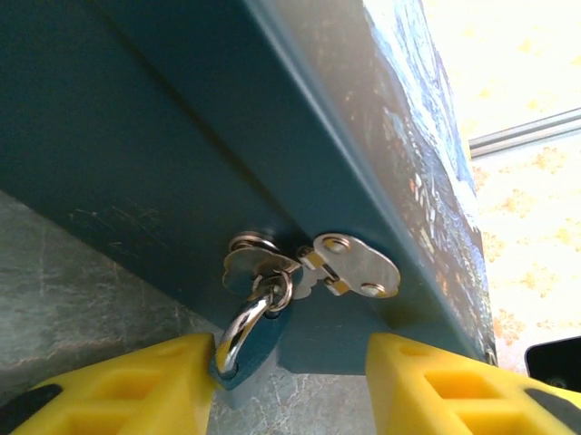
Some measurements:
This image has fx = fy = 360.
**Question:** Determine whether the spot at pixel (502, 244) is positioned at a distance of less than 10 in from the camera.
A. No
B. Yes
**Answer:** A

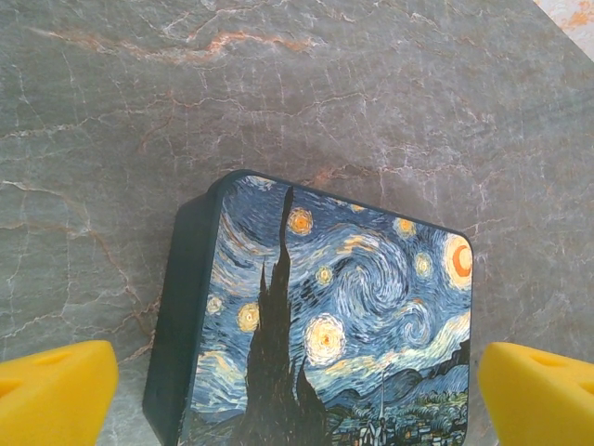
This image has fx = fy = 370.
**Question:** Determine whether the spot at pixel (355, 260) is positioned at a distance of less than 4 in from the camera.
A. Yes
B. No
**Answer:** B

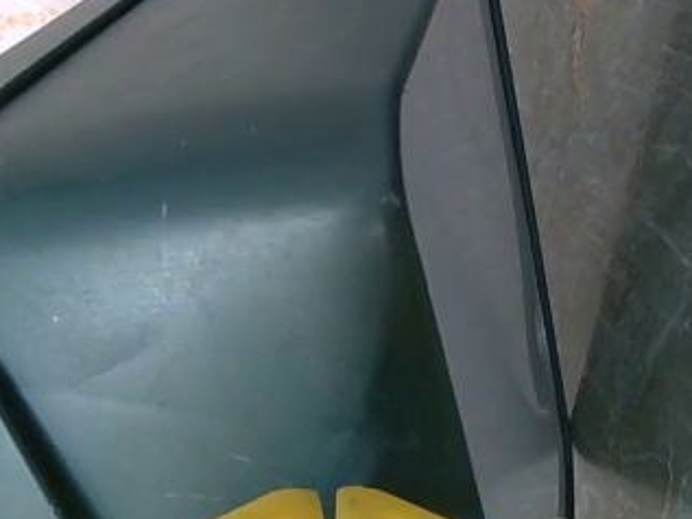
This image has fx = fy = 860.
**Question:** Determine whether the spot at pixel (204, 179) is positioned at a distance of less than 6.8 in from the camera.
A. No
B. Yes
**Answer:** B

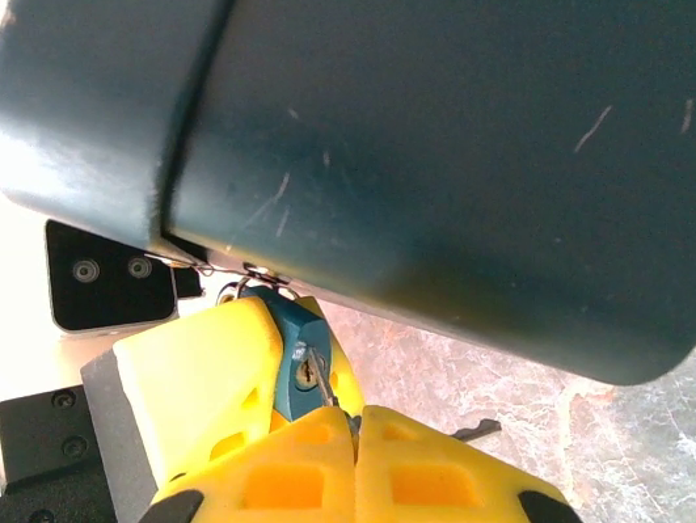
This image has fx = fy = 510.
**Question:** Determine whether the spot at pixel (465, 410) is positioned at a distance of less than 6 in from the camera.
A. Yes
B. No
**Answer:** B

